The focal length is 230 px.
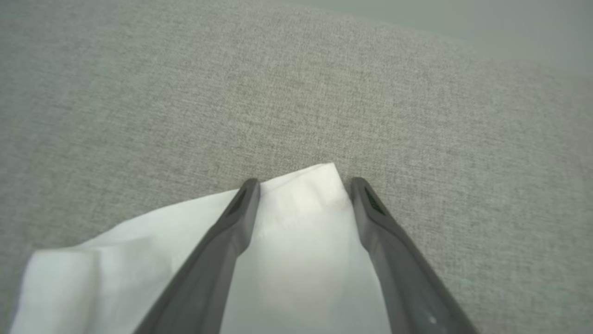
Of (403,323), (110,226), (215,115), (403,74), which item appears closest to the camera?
(403,323)

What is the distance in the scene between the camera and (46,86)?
0.105 m

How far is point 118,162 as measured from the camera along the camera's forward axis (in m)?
0.094

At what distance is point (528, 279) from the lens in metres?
0.094

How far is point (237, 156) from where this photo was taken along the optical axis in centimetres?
10.0

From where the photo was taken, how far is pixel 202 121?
105 mm

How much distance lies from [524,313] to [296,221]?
103 millimetres

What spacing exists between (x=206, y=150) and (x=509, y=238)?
0.459 feet

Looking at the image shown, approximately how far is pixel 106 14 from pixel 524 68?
0.869ft

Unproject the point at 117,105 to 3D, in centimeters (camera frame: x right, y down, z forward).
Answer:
(-8.3, -2.8, 10.4)

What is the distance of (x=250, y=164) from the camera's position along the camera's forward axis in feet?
0.325

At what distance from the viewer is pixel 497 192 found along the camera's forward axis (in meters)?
0.105

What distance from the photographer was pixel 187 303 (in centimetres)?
5.5

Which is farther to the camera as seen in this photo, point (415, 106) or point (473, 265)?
point (415, 106)

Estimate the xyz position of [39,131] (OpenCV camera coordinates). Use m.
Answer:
(-0.114, -0.016, 0.096)

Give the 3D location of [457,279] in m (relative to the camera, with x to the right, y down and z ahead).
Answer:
(0.066, 0.046, 0.091)

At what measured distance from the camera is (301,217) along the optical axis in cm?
9.3

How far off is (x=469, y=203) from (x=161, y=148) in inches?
5.48

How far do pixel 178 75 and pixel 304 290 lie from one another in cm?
11.4

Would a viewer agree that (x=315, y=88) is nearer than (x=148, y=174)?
No

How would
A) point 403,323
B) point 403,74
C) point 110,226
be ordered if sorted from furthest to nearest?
point 403,74, point 110,226, point 403,323

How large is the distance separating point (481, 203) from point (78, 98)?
0.636 ft

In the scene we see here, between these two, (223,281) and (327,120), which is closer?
(223,281)
